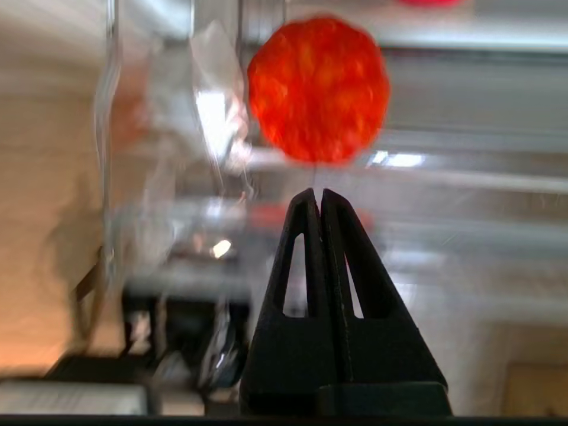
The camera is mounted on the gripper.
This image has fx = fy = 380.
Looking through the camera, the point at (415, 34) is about 0.263 meters away.
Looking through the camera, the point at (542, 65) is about 0.281 meters away.
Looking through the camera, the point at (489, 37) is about 0.260 meters away.
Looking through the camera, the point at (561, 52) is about 0.268 meters away.
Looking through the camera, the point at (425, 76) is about 0.293 meters away.
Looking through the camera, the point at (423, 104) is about 0.300 meters away.
